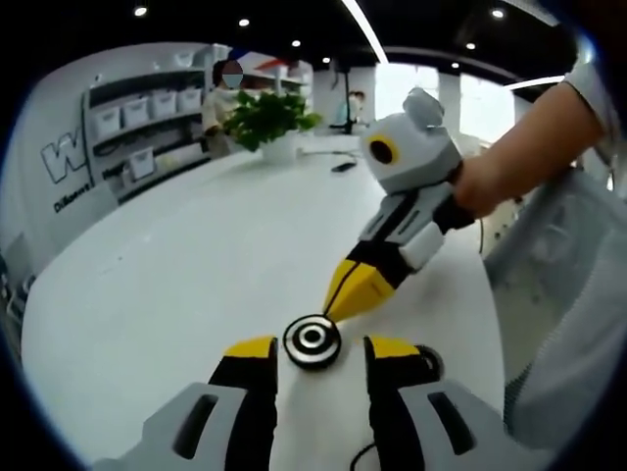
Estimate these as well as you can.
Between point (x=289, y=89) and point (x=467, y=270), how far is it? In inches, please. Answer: 173 inches
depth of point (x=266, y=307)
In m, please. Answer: 0.19 meters
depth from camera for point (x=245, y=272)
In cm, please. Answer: 24 centimeters
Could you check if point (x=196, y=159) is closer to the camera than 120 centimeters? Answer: No
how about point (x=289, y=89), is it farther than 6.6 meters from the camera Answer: No
